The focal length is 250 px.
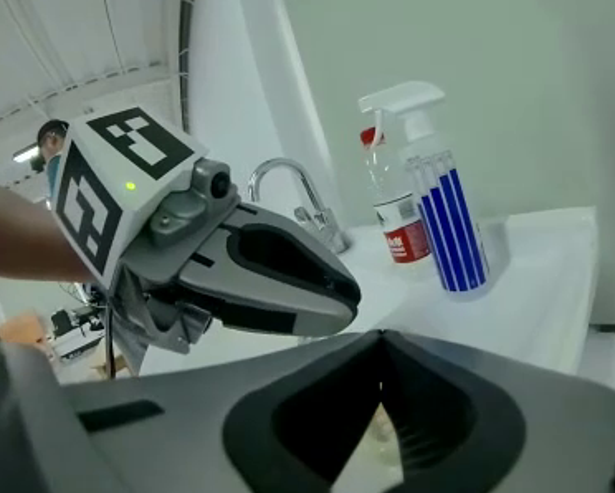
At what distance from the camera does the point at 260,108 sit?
863mm

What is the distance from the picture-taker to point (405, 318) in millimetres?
278

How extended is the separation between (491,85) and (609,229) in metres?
0.364

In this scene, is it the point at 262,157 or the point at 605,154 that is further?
the point at 262,157

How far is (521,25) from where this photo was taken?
0.219 metres

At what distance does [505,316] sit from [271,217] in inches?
8.85

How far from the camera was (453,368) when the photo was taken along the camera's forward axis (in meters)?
0.067

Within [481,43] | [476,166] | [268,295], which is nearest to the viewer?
[268,295]

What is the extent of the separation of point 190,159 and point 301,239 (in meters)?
0.094

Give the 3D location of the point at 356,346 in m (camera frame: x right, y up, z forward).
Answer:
(0.017, -0.039, 0.095)

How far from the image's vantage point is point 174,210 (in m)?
0.142

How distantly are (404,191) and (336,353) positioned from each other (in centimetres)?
26.4

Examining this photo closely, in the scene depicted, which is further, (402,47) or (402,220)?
(402,47)

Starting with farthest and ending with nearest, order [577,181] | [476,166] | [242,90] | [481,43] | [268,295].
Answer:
1. [242,90]
2. [476,166]
3. [481,43]
4. [577,181]
5. [268,295]

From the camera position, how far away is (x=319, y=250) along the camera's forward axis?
0.621 feet

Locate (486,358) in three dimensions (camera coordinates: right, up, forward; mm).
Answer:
(58, -41, 69)

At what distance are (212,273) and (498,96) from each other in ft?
1.740

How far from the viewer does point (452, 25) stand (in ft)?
1.065

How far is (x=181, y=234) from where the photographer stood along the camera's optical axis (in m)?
0.143

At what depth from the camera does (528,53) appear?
23.7 cm

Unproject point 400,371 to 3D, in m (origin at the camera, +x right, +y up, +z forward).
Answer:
(0.033, -0.049, 0.087)

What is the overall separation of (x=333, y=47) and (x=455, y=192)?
0.727 meters

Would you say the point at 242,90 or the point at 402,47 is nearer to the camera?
the point at 402,47
